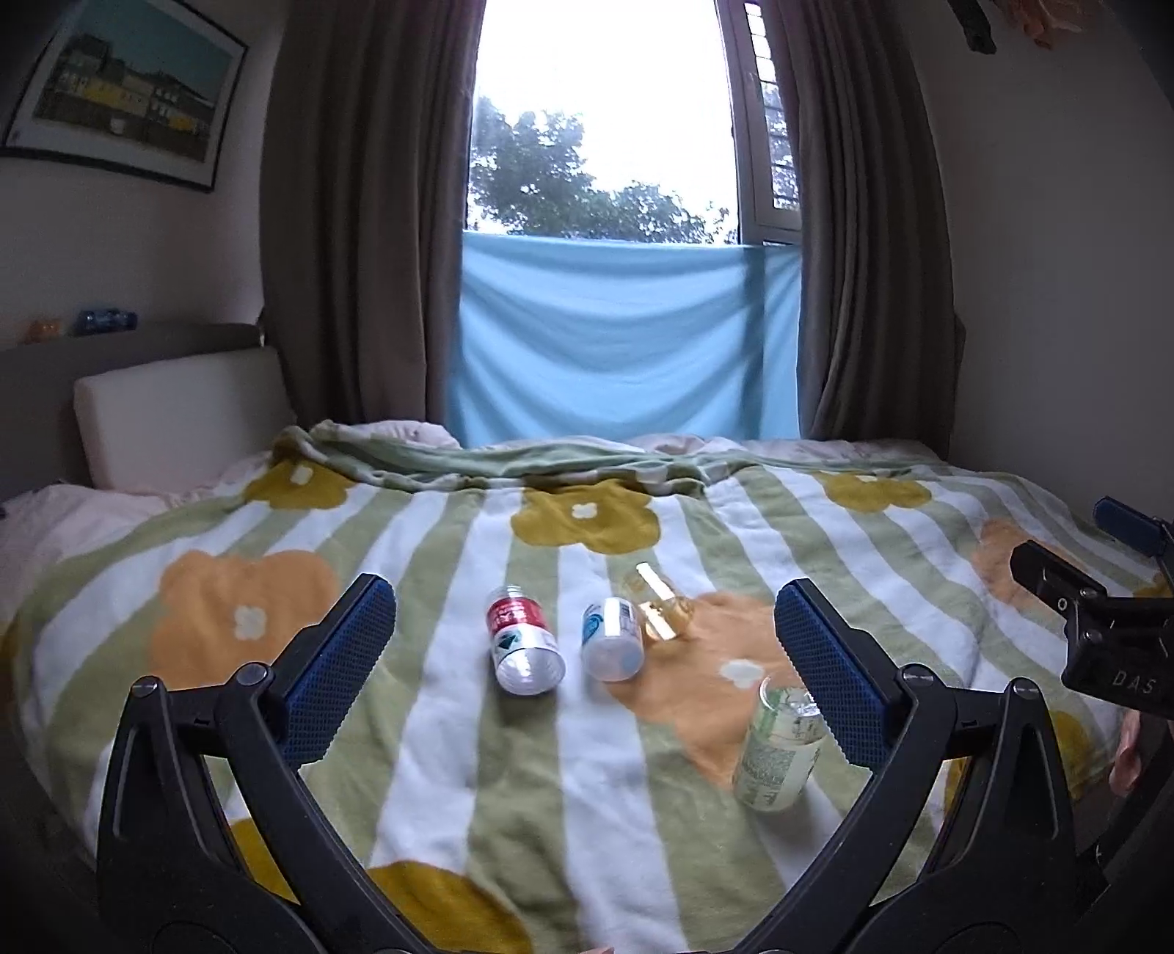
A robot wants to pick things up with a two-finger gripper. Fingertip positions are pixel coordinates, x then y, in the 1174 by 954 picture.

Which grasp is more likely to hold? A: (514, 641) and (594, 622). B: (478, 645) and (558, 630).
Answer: B

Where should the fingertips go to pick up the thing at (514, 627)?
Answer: [[480, 643], [555, 630]]

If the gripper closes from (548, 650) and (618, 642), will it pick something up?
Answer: No

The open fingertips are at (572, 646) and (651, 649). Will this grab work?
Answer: Yes

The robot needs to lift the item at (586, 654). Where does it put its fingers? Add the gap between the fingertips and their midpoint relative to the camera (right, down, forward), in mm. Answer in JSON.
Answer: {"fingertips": [[573, 641], [649, 639]], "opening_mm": 77, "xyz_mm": [24, 193, 433]}

